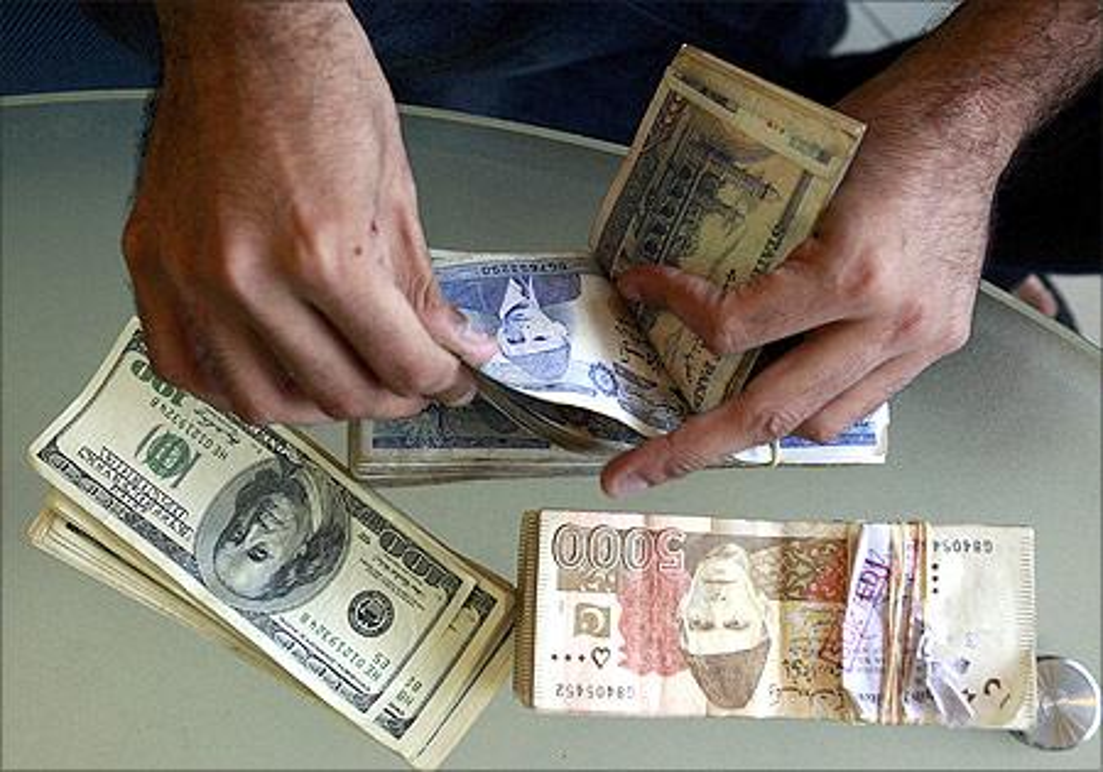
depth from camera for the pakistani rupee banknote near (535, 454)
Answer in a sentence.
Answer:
The depth of the pakistani rupee banknote near (535, 454) is 809 millimetres.
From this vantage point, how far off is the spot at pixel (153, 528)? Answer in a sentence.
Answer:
The estimated depth of the spot at pixel (153, 528) from the camera is 792 millimetres.
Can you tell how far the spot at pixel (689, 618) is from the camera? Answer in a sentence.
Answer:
The estimated depth of the spot at pixel (689, 618) from the camera is 792 millimetres.
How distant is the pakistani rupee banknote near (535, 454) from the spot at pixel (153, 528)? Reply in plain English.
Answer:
Straight-line distance, the spot at pixel (153, 528) to the pakistani rupee banknote near (535, 454): 123 millimetres.
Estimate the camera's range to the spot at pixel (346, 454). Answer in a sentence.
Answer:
The picture puts the spot at pixel (346, 454) at a depth of 817 millimetres.
